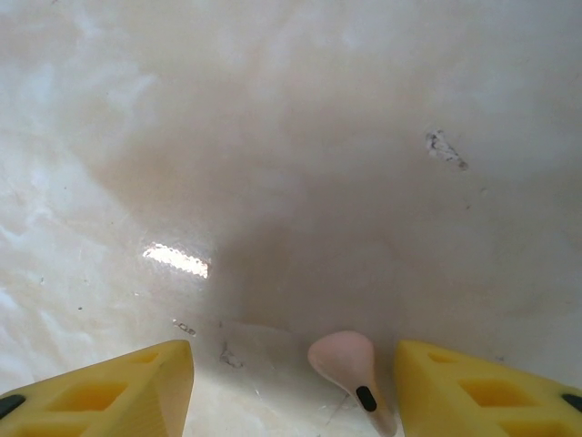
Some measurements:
(1) Would you need to slide right to line up with the pinkish earbud at (346, 363)? Answer in JSON.
Solution: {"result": true}
